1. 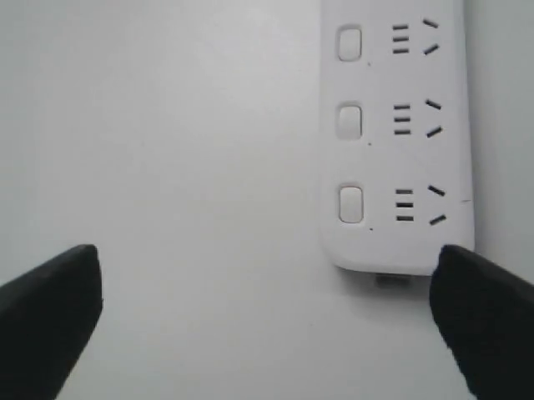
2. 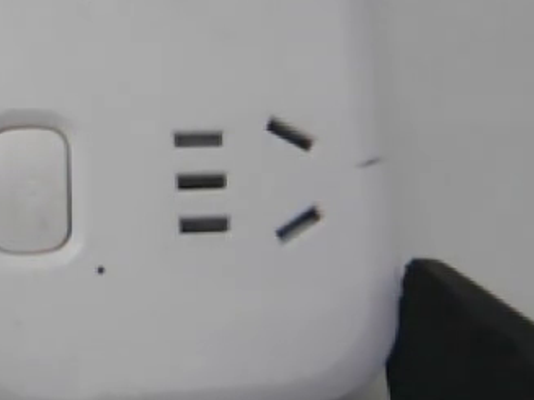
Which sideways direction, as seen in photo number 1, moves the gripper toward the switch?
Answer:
right
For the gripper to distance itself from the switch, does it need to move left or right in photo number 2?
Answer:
right
